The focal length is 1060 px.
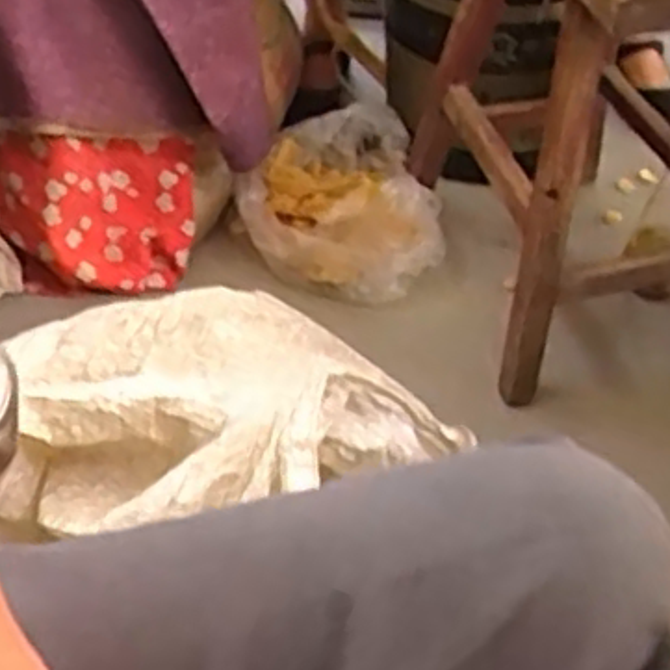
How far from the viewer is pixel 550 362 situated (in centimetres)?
122.1

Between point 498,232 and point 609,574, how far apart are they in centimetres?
96.6

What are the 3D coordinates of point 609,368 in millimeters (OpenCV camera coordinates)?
(315, 38, 1200)

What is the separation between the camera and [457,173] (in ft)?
4.570

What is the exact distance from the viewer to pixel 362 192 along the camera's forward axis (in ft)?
4.004

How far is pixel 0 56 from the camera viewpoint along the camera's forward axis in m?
1.095

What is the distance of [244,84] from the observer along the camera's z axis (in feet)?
3.770

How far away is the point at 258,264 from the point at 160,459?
1.914ft

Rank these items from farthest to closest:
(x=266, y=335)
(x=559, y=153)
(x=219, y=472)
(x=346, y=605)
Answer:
(x=559, y=153)
(x=266, y=335)
(x=219, y=472)
(x=346, y=605)

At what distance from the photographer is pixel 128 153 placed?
1210 mm

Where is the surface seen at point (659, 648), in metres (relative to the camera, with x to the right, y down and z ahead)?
(0.118, 0.114, 0.375)

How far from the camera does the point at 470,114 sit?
3.709 feet

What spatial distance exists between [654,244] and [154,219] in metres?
0.567

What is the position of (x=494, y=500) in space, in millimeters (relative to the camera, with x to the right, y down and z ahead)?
(58, 60, 384)

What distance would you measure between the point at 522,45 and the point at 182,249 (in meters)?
0.453

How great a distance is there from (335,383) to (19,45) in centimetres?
64.5

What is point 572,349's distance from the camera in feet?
4.006

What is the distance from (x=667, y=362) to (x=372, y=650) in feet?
2.909

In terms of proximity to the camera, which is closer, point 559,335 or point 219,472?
point 219,472

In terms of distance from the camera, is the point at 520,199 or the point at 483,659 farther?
the point at 520,199

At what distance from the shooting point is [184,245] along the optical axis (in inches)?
48.28

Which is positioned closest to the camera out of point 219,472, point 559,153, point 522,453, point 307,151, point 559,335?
point 522,453

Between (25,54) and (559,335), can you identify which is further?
(559,335)
